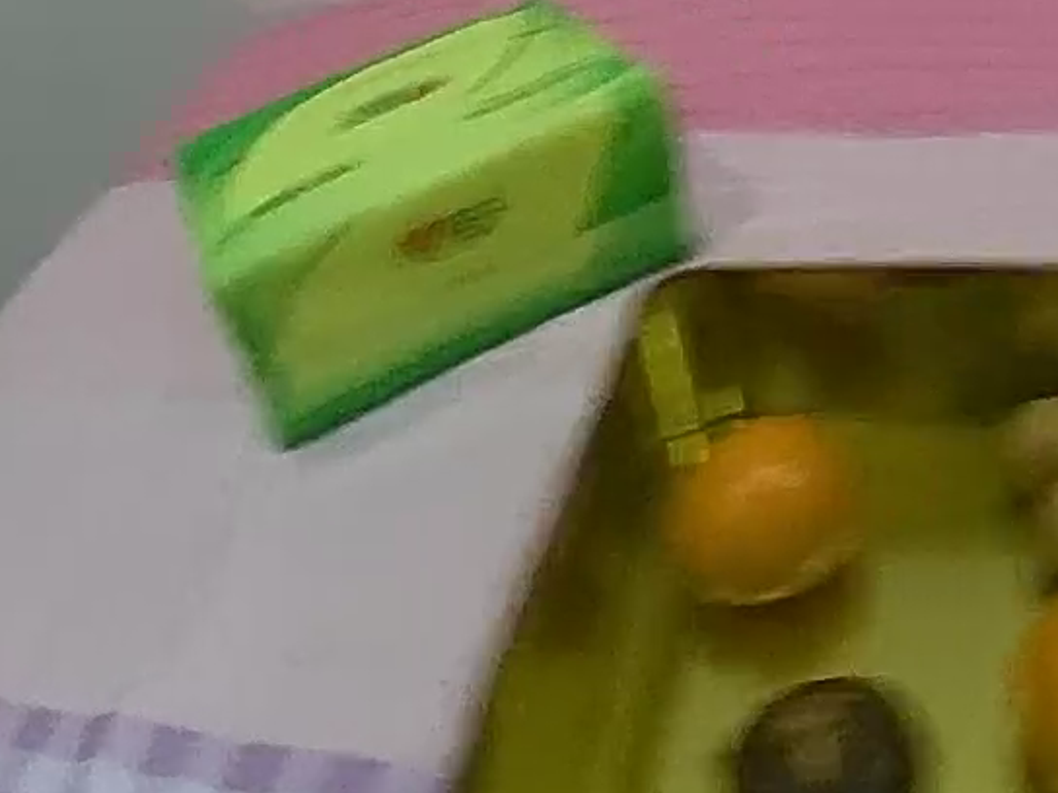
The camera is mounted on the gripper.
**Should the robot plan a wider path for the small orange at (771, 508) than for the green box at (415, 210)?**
no

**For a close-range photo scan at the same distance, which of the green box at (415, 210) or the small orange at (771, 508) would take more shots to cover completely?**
the green box

